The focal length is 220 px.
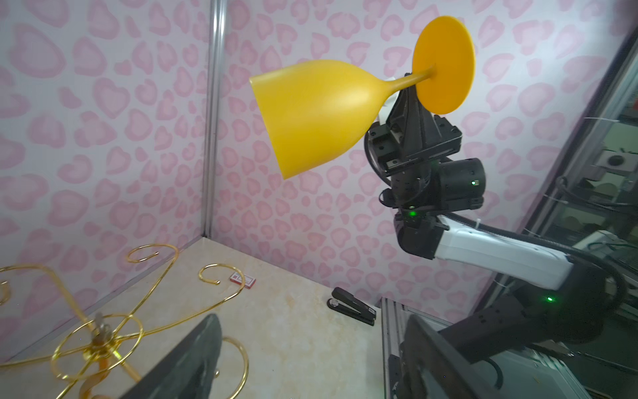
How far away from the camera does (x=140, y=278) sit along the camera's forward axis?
25.08 inches

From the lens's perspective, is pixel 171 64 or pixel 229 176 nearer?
pixel 171 64

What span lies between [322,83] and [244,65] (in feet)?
2.217

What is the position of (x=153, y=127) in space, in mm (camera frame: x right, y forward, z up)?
(-420, 593, 179)

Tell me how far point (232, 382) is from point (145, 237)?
455 millimetres

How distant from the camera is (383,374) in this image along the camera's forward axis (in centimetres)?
55.7

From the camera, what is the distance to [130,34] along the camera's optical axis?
0.487 meters

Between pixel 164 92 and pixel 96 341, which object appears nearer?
pixel 96 341

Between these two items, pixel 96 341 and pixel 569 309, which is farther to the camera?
pixel 569 309

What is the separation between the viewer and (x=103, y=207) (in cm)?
52.8

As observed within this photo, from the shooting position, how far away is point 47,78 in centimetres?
38.8

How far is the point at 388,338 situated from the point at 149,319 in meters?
0.633

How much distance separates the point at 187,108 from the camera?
67.5 centimetres

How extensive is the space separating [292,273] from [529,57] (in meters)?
0.863

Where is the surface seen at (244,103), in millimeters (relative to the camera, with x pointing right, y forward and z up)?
(-227, 747, 298)

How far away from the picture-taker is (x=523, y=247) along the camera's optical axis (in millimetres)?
321

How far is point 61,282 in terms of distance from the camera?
0.481 metres

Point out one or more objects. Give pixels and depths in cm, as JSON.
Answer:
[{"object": "black stapler", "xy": [353, 308], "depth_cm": 68.3}, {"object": "worktop", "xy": [293, 328], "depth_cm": 61.0}, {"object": "small red-and-white box", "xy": [249, 281], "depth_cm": 71.4}]
